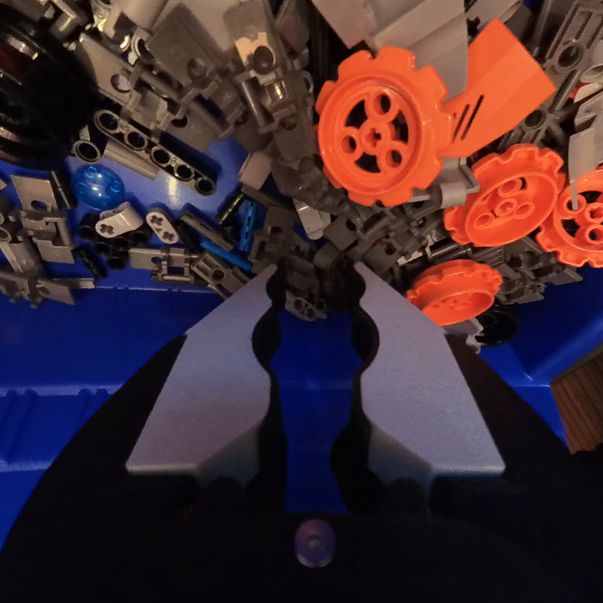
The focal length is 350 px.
Q1. How far does the blue bin at pixel (x=38, y=357) lie from the point of view of this shot? A rough figure will do. Tell me briefly.
A1. The depth is 6 inches.

Q2. Is it the case that the point at (x=553, y=211) is closer to the camera than the point at (x=126, y=556)?
A2. No.

Q3. The point at (x=90, y=31) or the point at (x=157, y=166), farther from camera? Tell me briefly.
A3. My answer is the point at (x=157, y=166).

Q4. What's the distance to the point at (x=217, y=598) from the camera position? A rough figure will do. Tell me briefly.
A4. 2 inches, roughly.

Q5. Would you say the point at (x=413, y=315) or the orange gear wheel at pixel (x=453, y=292) is farther from the camera? Tell me briefly.
A5. Probably the orange gear wheel at pixel (x=453, y=292).

Q6. Compute the depth of the point at (x=99, y=72) in camera coordinates. A rough figure will do. Tell me briefly.
A6. Approximately 4 inches.

Q7. Can you measure the point at (x=157, y=166) to the blue bin at pixel (x=38, y=357)? A rough figure will do. Tell me briefly.
A7. Just about 4 inches.

